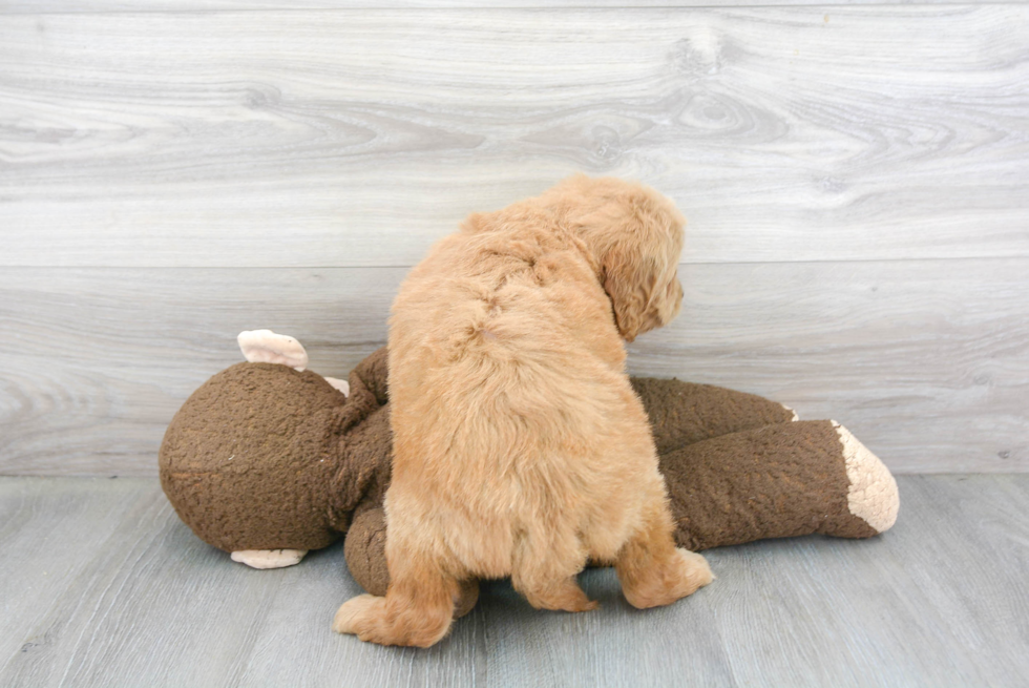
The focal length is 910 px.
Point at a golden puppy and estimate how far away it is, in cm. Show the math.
Location: (528, 412)
Opposite edges: (434, 642), (585, 179)
Span in the image = sqrt((585 - 434)^2 + (642 - 179)^2) = 487 px
Real span: about 31.4 cm
Depth = focal length * real span / span in the image = 910 * 31.4 / 487 = 58.7 cm
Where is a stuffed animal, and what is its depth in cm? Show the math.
Location: (338, 451)
Opposite edges: (160, 456), (895, 482)
Span in the image = sqrt((895 - 160)^2 + (482 - 456)^2) = 735 px
Real span: about 56.3 cm
Depth = focal length * real span / span in the image = 910 * 56.3 / 735 = 69.7 cm
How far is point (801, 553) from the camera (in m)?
0.712
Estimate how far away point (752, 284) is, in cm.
77.7
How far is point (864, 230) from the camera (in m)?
0.765
